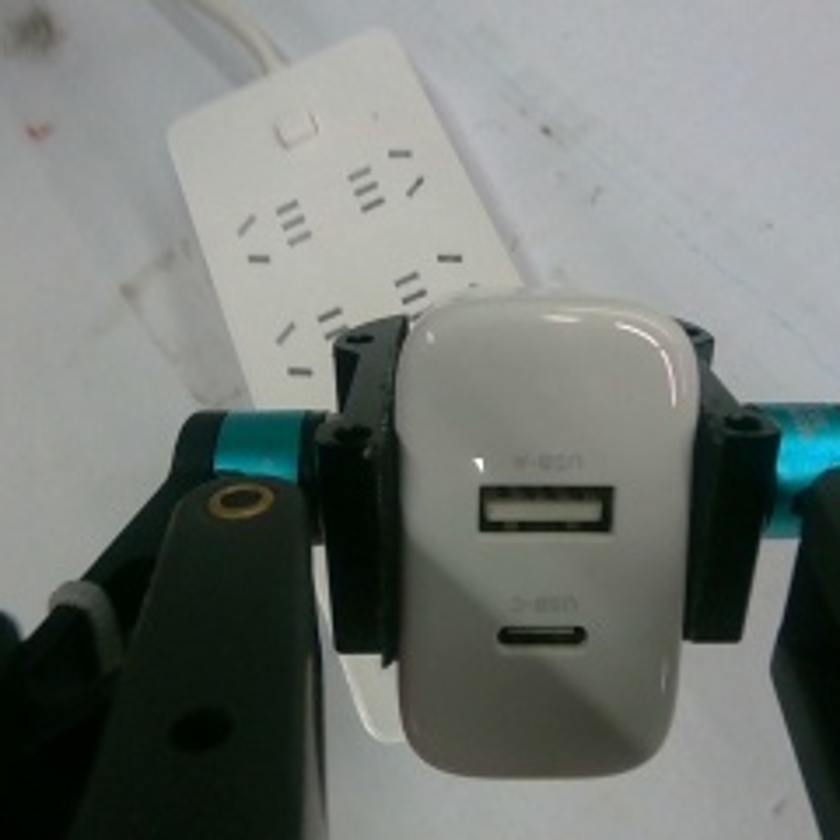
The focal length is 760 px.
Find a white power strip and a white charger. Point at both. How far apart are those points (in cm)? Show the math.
White power strip: pixel (334, 201), depth ≈ 23.8 cm
White charger: pixel (544, 411), depth ≈ 8.9 cm
Difference in the image plane ≈ 8.2 cm
Depth difference = 23.8 − 8.9 = 14.9 cm
Straight-line distance = √(difference in the image plane² + depth difference²) = √(8.2² + 14.9²) = 17.0 cm
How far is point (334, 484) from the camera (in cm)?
8.6
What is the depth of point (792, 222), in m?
0.242
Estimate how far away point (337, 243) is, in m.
0.233
